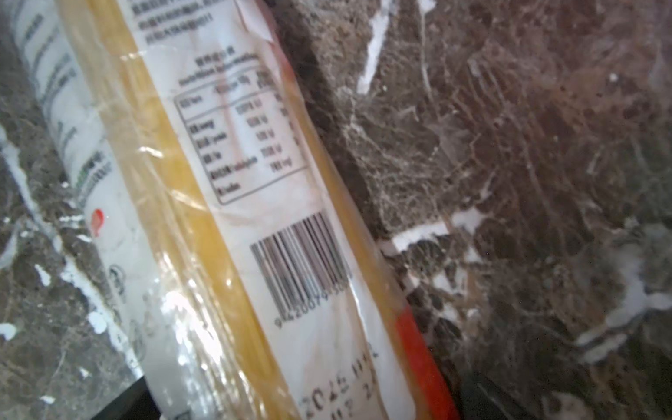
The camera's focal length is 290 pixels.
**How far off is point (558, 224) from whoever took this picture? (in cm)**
11cm

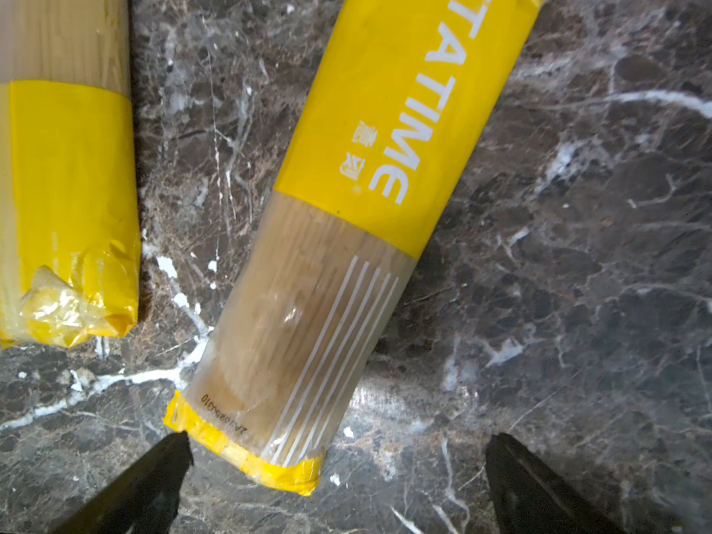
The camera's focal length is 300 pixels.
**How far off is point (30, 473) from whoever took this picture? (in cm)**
17cm

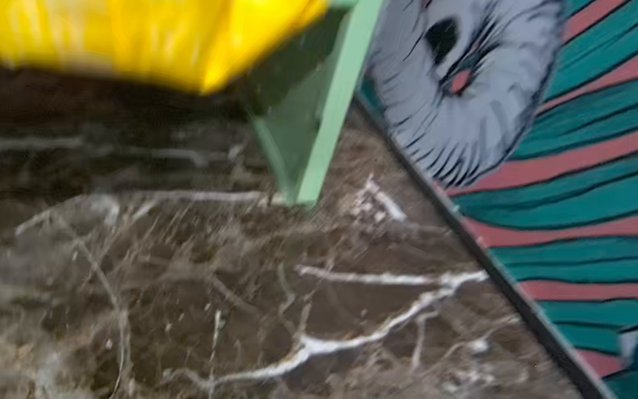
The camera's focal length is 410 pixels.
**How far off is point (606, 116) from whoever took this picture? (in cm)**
29cm

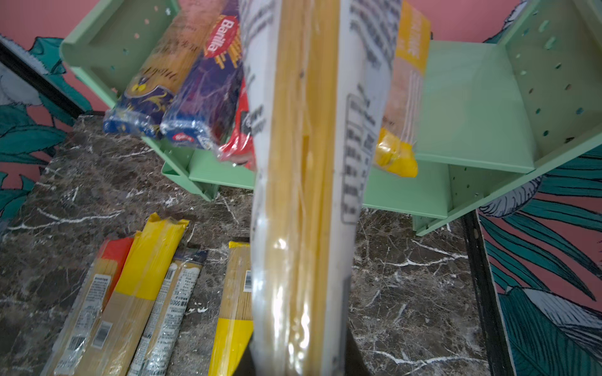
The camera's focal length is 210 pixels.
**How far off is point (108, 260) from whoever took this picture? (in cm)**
45cm

